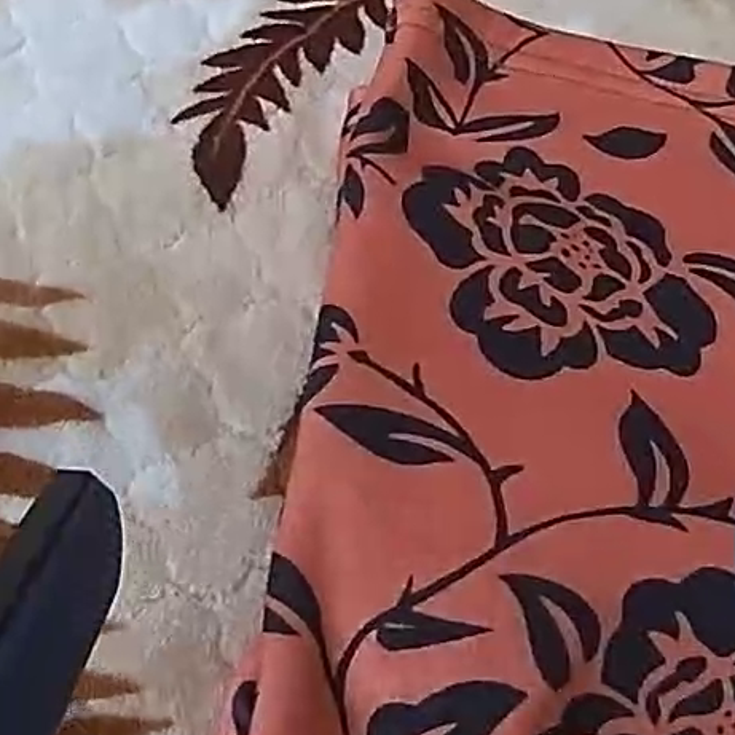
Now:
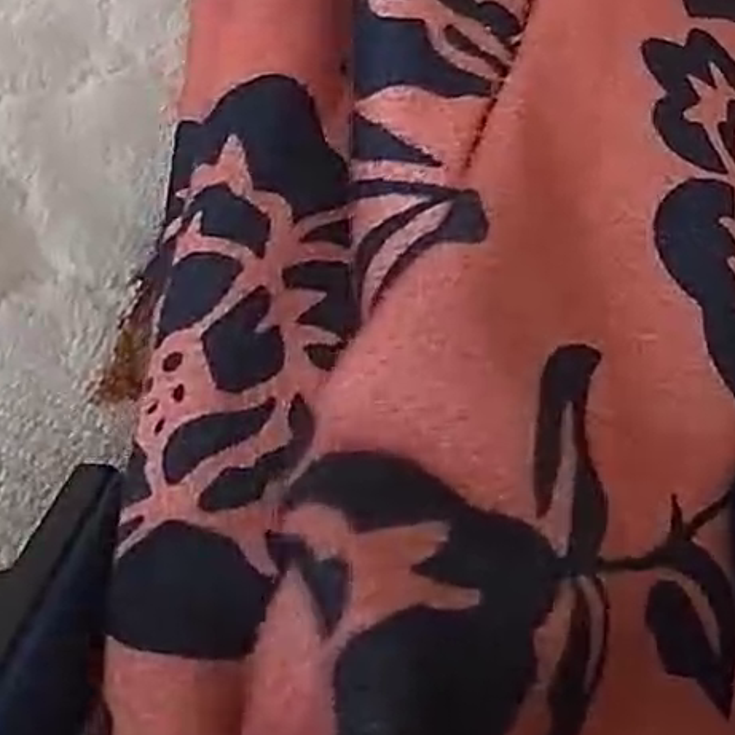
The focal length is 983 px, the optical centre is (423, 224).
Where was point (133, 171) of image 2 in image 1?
[279, 365]
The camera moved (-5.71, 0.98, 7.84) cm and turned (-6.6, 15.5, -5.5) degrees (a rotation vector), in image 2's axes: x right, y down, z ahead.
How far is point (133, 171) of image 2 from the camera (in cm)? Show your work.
Match in image 1: (279, 365)
Lens distortion: too large to triangulate
Depth ≈ 14.0 cm
